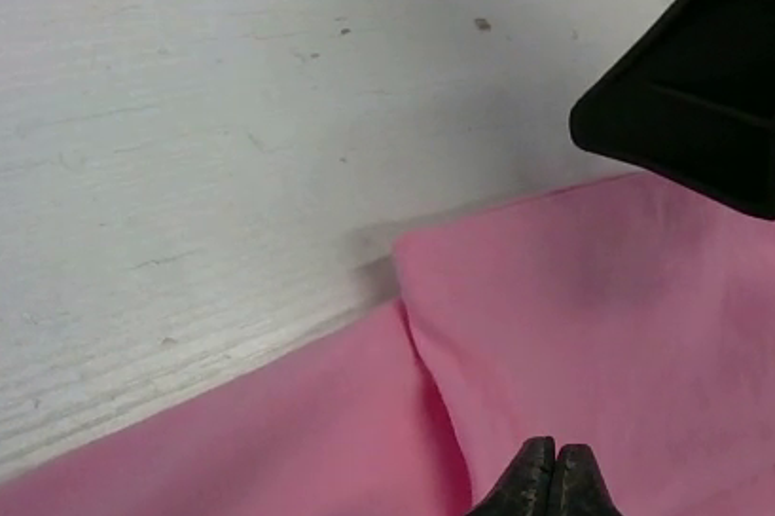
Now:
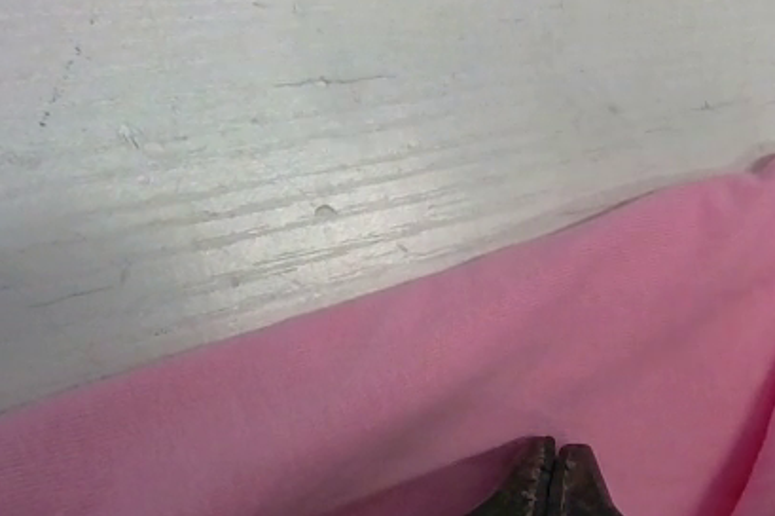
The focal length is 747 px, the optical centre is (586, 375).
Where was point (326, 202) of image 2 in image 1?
[168, 336]
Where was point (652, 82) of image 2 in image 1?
[393, 218]
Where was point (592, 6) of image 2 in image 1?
[337, 179]
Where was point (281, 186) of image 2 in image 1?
[135, 332]
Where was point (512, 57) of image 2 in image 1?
[285, 223]
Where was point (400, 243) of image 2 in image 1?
[225, 354]
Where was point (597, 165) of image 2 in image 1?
[362, 280]
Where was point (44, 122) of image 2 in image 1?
out of view
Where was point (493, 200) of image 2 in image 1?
[288, 315]
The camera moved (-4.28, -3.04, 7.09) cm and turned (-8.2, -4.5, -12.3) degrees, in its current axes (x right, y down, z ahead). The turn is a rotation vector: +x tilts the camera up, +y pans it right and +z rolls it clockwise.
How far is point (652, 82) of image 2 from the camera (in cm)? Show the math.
In image 1: (393, 218)
Lens distortion: small
Without the rotation = (393, 218) rotated by (8.2, 4.5, 12.3) degrees = (497, 73)
Shift in x = 497 - 652 = -155 px
Pixels from centre = 497 - 586 = -89 px
Depth = (focal length * move right - pixels from centre * move ahead) / shift = (747 * (-4.28) - (-89) * 7.09) / (-155) = (-3197.16 - (-631.01)) / (-155) = -2566.15 / (-155) = 16.6 cm
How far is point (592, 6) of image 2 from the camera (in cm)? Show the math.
In image 1: (337, 179)
Lens distortion: small
Without the rotation = (337, 179) rotated by (8.2, 4.5, 12.3) degrees = (449, 21)
Shift in x = 449 - 592 = -143 px
Pixels from centre = 449 - 586 = -137 px
Depth = (focal length * move right - pixels from centre * move ahead) / shift = (747 * (-4.28) - (-137) * 7.09) / (-143) = (-3197.16 - (-971.33)) / (-143) = -2225.83 / (-143) = 15.6 cm
